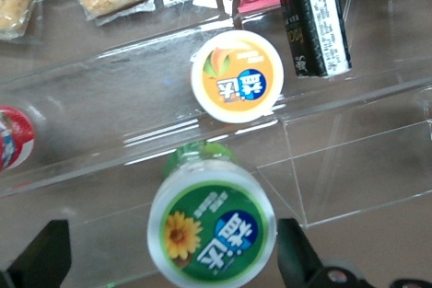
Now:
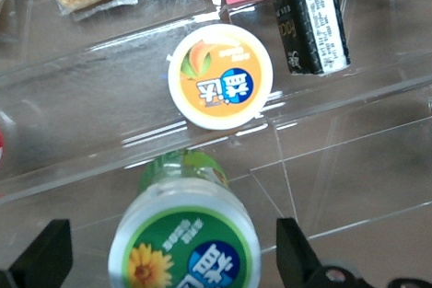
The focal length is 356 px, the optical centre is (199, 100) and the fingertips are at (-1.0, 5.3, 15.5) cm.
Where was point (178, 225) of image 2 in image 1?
[207, 196]
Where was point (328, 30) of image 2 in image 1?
[332, 38]
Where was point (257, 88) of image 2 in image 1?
[269, 87]
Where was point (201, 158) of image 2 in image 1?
[218, 148]
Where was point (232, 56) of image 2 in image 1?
[248, 58]
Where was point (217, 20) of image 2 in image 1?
[231, 27]
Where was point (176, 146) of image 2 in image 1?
[192, 140]
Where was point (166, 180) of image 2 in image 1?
[194, 162]
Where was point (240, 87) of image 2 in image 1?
[255, 86]
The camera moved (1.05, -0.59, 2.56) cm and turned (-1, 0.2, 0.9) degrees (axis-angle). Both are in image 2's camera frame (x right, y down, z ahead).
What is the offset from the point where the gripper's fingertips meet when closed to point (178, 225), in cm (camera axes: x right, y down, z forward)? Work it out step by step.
Match in image 1: (207, 196)
Lens distortion: small
Corrected for the turn = (207, 196) rotated by (1, -0.2, -0.9) degrees = (207, 189)
Shift in y = 189 − 225 = -36 px
Pixels from centre = 189 − 100 = 89 px
Depth = (focal length × move down − pixels from centre × move ahead) / shift = (356 × (-0.59) − 89 × 2.56) / (-36) = (-210.04 − 227.84) / (-36) = -437.88 / (-36) = 12.2 cm
Right of the camera = (x − centre x) × depth / focal length = (178 − 199) × 12.2 / 356 = -0.7 cm
Down from the camera = (y − centre y) × depth / focal length = (225 − 100) × 12.2 / 356 = 4.3 cm
From the fingertips = (right, down, depth) − fingertips = (-0.7, 4.3, 12.2) − (-1.0, 5.3, 15.5) = (0.3, -1.0, -3.3) cm
Would closing now pinch that exact spot? maybe
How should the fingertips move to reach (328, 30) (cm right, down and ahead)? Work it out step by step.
Match in image 1: (332, 38)
Lens distortion: small
Corrected for the turn = (332, 38) rotated by (1, -0.2, -0.9) degrees = (330, 30)
Shift in x = 330 − 328 = 2 px, too small to triangulate
Estimated depth ≈ 21.1 cm
Right of the camera = (x − centre x) × depth / focal length = (328 − 199) × 21.1 / 356 = 7.6 cm
Down from the camera = (y − centre y) × depth / focal length = (30 − 100) × 21.1 / 356 = -4.1 cm
From the fingertips = (right, down, depth) − fingertips = (7.6, -4.1, 21.1) − (-1.0, 5.3, 15.5) = (8.6, -9.4, 5.6) cm
Would closing now pinch that exact spot? no
